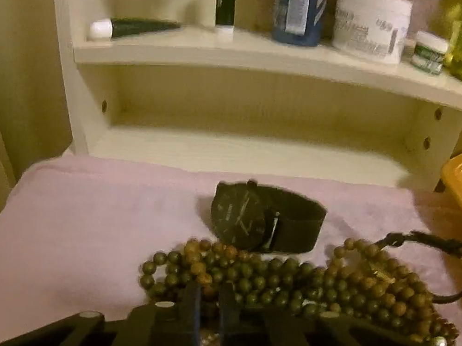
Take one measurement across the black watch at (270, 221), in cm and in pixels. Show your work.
Physical span ≈ 6.7 cm
Edges: (211, 204), (317, 235)
Span in pixels = sqrt((317 - 211)^2 + (235 - 204)^2) = 110 px
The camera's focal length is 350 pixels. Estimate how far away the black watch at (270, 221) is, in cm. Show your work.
Depth = focal length * physical span / span in pixels = 350 * 6.7 / 110 = 21.3 cm
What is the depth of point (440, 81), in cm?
23.1
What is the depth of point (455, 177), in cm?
21.8
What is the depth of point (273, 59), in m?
0.221
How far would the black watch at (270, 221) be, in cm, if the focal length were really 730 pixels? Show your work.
Depth = focal length * physical span / span in pixels = 730 * 6.7 / 110 = 44.5 cm
